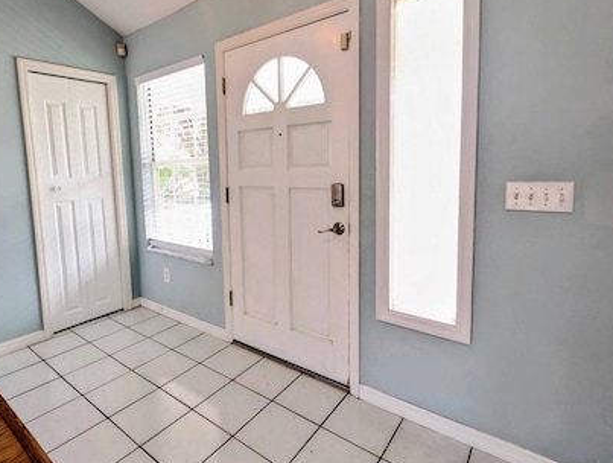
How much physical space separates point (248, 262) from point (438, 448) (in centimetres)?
140

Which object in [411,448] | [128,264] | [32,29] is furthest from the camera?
[128,264]

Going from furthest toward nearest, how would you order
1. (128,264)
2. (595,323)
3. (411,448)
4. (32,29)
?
(128,264), (32,29), (411,448), (595,323)

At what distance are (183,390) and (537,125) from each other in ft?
7.19

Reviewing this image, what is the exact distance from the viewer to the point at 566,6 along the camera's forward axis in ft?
4.23

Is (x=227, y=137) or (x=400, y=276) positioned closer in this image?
(x=400, y=276)

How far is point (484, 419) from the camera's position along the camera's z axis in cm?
171

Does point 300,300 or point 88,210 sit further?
point 88,210

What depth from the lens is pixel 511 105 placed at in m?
1.43

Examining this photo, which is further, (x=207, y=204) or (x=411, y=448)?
(x=207, y=204)

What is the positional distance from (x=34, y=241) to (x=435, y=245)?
275 cm

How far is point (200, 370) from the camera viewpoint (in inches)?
87.4

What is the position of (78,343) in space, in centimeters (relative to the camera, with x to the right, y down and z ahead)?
(-176, 84, 250)

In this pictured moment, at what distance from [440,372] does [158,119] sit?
2639 mm

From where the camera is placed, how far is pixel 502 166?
1.49 metres

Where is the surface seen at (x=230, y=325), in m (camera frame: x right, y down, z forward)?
(-0.59, 0.67, 2.54)

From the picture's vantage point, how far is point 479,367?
168cm

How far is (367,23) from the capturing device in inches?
64.9

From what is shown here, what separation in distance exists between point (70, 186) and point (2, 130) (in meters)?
0.58

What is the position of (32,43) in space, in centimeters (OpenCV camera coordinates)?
(-202, -138, 217)

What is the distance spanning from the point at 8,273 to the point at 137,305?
3.61 ft

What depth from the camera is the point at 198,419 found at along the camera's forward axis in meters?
1.82

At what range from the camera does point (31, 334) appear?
2453mm
